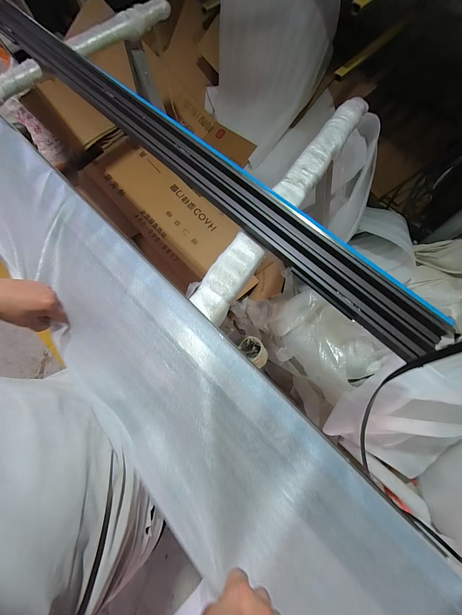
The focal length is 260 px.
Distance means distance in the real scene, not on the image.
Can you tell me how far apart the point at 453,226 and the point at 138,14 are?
155.4 centimetres

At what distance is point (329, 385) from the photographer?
117.0 cm

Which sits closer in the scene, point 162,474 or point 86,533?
point 86,533

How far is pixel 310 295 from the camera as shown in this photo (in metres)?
1.305

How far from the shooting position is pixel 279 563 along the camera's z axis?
0.355 meters

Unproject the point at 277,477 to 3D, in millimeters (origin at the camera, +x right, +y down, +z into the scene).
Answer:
(69, 253, 398)

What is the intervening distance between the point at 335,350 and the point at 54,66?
158.3 centimetres

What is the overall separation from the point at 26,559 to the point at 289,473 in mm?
319

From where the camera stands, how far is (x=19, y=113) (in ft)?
5.039

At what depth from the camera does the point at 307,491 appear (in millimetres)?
388

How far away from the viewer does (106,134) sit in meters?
1.521

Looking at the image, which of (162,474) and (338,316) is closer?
(162,474)

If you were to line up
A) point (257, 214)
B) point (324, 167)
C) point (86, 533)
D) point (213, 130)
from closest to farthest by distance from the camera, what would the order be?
1. point (86, 533)
2. point (257, 214)
3. point (324, 167)
4. point (213, 130)

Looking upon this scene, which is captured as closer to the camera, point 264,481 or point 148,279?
point 264,481

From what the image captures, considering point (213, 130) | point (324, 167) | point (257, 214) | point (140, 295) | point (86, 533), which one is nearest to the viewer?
point (86, 533)

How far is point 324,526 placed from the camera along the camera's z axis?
373mm

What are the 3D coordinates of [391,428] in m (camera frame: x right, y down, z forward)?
(0.596, 0.445, 0.982)

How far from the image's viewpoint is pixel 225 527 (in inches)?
14.57

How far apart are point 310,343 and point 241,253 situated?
30.08 inches

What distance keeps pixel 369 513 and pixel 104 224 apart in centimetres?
69.5

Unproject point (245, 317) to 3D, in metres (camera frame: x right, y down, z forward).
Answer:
(0.080, 0.049, 1.416)

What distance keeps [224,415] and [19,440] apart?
0.261m

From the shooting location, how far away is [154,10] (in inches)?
38.94
